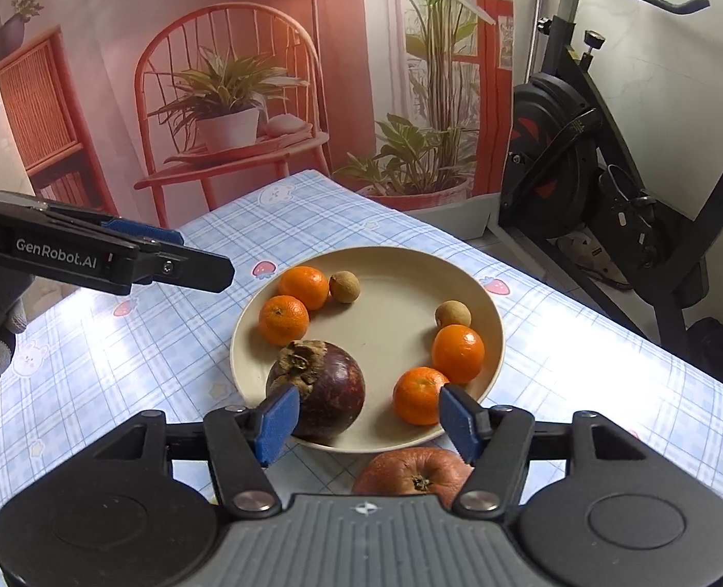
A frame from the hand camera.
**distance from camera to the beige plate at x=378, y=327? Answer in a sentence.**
The depth of the beige plate at x=378, y=327 is 11.6 in.

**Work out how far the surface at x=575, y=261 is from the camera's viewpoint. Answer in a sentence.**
Seen from the camera, the surface at x=575, y=261 lies at a depth of 41.6 in.

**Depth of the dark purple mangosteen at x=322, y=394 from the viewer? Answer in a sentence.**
The dark purple mangosteen at x=322, y=394 appears at a camera distance of 7.6 in.

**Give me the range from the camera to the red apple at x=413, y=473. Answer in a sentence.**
The red apple at x=413, y=473 sits 6.2 in from the camera.

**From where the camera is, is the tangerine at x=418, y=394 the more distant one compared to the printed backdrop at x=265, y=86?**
Nope.

